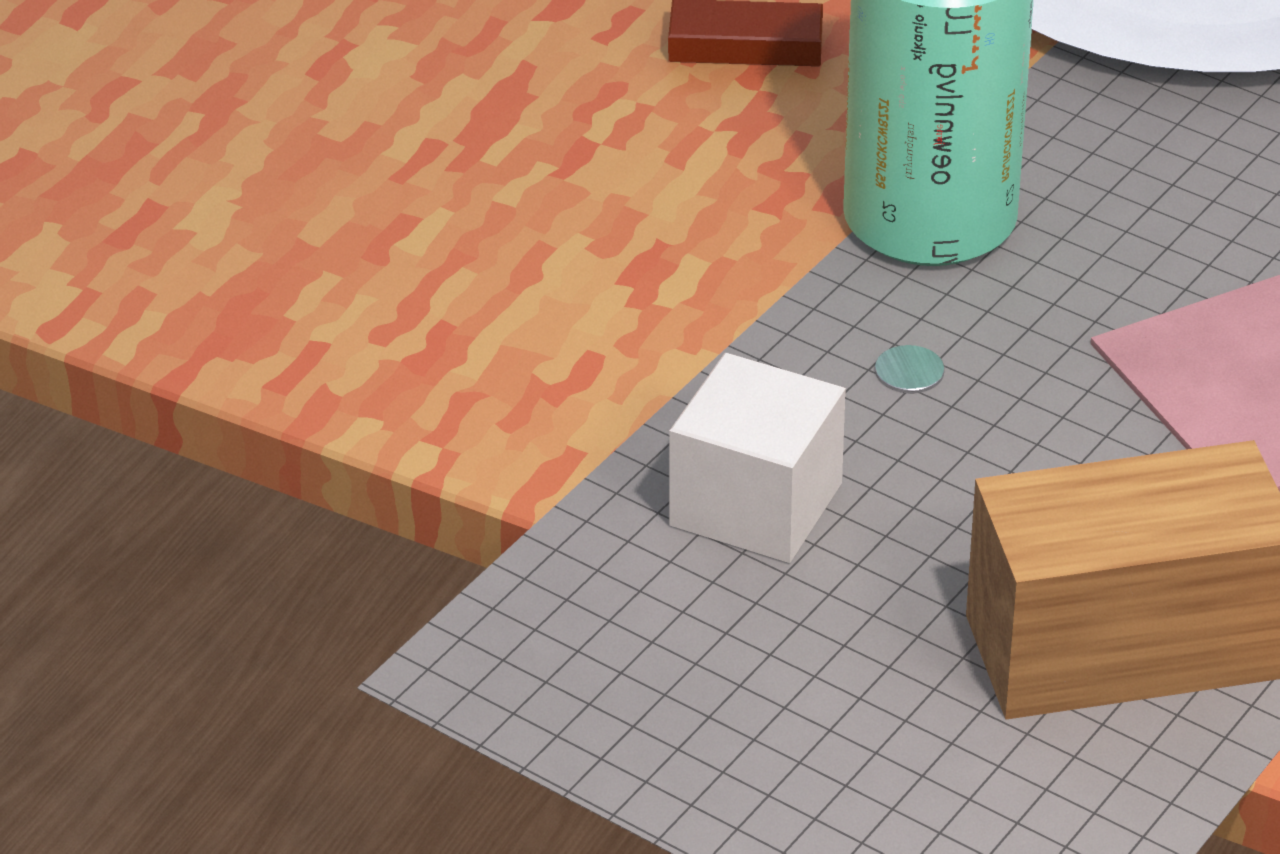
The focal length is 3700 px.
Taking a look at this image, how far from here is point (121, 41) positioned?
1484mm

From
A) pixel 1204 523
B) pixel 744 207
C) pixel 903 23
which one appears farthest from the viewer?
pixel 744 207

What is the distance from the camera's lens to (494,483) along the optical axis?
4.204 feet

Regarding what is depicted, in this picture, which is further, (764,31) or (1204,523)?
(764,31)

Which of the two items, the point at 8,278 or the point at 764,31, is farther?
the point at 764,31

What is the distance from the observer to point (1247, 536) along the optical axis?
3.831 ft

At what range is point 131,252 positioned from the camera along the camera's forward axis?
138.0 cm

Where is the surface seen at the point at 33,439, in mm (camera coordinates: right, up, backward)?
(-432, -9, -2636)

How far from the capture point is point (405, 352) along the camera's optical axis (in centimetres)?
133.5

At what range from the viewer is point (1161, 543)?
116.6 centimetres

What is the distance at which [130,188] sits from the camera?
4.627ft

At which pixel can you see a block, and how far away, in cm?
(745,32), 146.2 cm

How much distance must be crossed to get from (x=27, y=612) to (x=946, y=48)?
133.7 centimetres

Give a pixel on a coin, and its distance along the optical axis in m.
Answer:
(909,369), 1.322 m

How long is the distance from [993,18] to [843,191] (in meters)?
0.131

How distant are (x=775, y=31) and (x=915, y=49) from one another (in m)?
0.169

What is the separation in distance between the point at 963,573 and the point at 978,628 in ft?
0.117

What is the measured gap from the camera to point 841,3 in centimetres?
150.0

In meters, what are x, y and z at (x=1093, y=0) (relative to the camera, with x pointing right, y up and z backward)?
(0.183, 0.172, -1.489)
